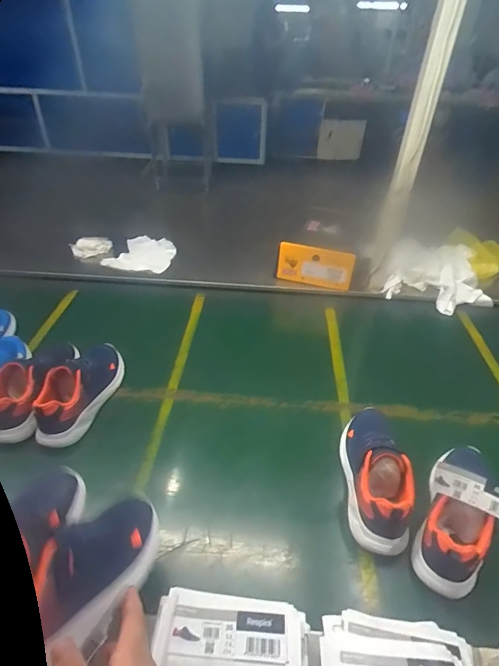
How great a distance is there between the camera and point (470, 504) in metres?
0.523

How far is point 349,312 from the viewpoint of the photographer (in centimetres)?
108.9

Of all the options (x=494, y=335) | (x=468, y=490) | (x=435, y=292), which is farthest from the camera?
(x=494, y=335)

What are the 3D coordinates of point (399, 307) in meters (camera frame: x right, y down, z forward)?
(0.405, -0.070, 1.050)

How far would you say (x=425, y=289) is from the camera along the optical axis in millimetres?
1048

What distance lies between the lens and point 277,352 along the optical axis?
4.020 ft

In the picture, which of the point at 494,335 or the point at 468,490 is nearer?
the point at 468,490

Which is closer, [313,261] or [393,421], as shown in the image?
[393,421]

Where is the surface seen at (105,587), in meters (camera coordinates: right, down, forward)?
(-0.143, 0.253, 0.386)

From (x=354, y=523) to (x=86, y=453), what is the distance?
460 mm

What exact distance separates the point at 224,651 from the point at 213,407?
403 millimetres

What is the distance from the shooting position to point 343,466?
25.75 inches

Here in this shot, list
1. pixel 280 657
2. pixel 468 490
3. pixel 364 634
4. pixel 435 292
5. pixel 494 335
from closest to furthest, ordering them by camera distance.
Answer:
1. pixel 280 657
2. pixel 364 634
3. pixel 468 490
4. pixel 435 292
5. pixel 494 335

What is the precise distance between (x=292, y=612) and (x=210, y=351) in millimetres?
818

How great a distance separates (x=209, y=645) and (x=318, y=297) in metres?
0.838

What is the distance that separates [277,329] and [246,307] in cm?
12.6

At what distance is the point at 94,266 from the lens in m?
1.141

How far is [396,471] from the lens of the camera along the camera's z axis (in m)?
0.573

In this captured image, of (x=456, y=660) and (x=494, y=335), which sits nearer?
(x=456, y=660)

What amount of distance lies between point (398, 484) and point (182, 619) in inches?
13.36

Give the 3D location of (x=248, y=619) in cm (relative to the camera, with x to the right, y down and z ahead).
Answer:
(-0.1, 32.1, 43.6)

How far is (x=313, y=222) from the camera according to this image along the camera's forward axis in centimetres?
116.2

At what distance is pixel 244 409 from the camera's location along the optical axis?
0.758 metres
